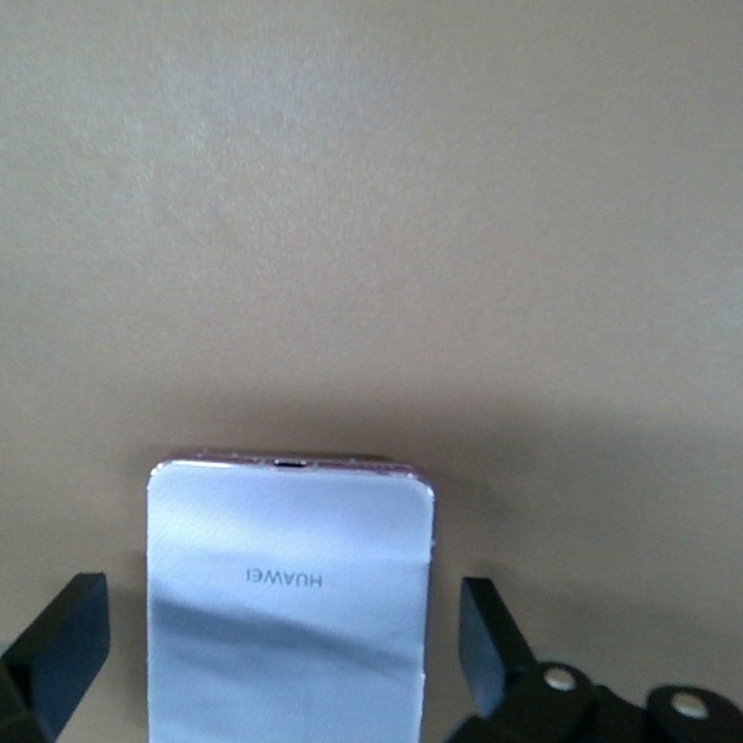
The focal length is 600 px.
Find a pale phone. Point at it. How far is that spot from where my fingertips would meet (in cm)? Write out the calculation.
Where the fingertips would meet: pixel (289, 591), depth ~ 16.4 cm
Pale phone: pixel (288, 564), depth ~ 14.8 cm
Ahead = object depth - fingertip depth = 14.8 - 16.4 = -1.6 cm
Right of the fingertips ~ 0.1 cm
Down from the fingertips ~ -1.3 cm
Total distance = sqrt(ahead**2 + right**2 + down**2) = sqrt((-1.6)**2 + 0.1**2 + (-1.3)**2) = 2.1 cm
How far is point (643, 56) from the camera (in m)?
0.15
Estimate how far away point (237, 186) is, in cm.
16.0
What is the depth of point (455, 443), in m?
0.17
